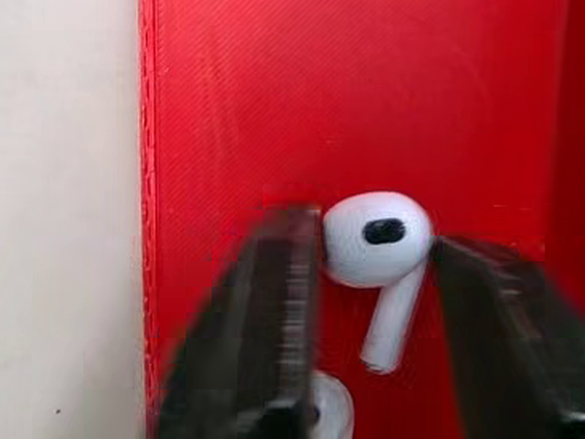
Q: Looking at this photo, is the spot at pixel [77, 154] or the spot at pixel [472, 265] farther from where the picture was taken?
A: the spot at pixel [77, 154]
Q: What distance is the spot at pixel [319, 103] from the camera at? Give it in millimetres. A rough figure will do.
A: The camera is 112 millimeters from the spot at pixel [319, 103].
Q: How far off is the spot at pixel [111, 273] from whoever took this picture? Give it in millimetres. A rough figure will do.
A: I'd say 116 millimeters.
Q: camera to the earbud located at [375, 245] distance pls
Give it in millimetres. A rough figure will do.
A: 97 millimeters, roughly.
